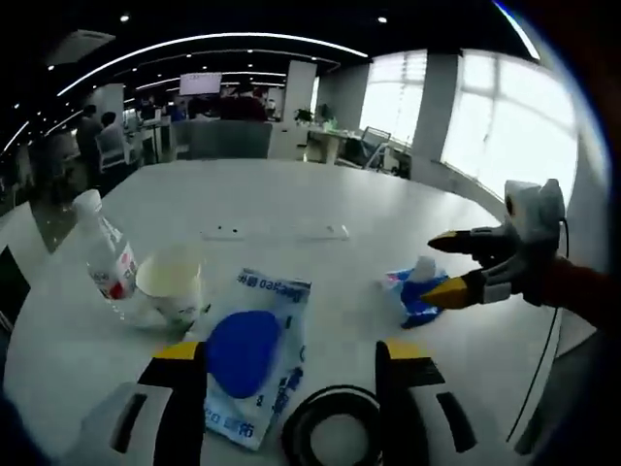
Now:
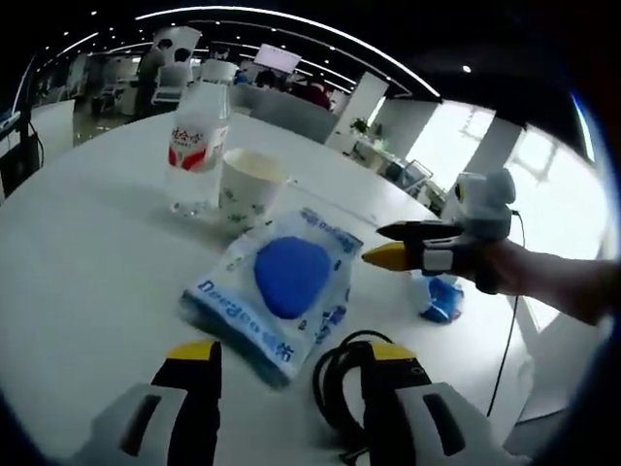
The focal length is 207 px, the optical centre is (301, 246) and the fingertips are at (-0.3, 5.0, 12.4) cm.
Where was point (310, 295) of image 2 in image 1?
[263, 367]
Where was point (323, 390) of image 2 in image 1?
[299, 445]
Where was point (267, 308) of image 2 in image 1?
[225, 393]
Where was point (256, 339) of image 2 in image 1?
[219, 427]
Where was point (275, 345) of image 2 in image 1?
[237, 425]
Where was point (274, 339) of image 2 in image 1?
[236, 420]
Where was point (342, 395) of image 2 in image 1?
[311, 451]
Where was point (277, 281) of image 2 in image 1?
[228, 366]
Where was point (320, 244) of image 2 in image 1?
[264, 307]
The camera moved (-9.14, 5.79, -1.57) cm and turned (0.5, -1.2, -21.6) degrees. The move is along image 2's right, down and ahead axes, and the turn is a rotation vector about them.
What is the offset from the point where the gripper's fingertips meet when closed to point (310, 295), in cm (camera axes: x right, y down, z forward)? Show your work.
Same point in image 1: (263, 367)
Lens distortion: too large to triangulate
Depth by eye: about 20.3 cm
Right of the camera = (x - centre x) * depth / focal length = (310 - 301) * 20.3 / 207 = 0.9 cm
Down from the camera = (y - centre y) * depth / focal length = (295 - 246) * 20.3 / 207 = 4.8 cm
From the fingertips = (right, down, depth) - fingertips = (0.9, 4.8, 20.3) - (-0.3, 5.0, 12.4) = (1.2, -0.2, 7.9) cm
Is that point where the fingertips would close? no
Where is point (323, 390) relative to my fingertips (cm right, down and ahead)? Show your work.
Same point in image 1: (299, 445)
Lens distortion: too large to triangulate
Depth by eye: about 13.8 cm
Right of the camera: about 1.8 cm
Down from the camera: about 11.7 cm
From the fingertips = (right, down, depth) - fingertips = (1.8, 11.7, 13.8) - (-0.3, 5.0, 12.4) = (2.1, 6.7, 1.4) cm
Is that point where the fingertips would close? no
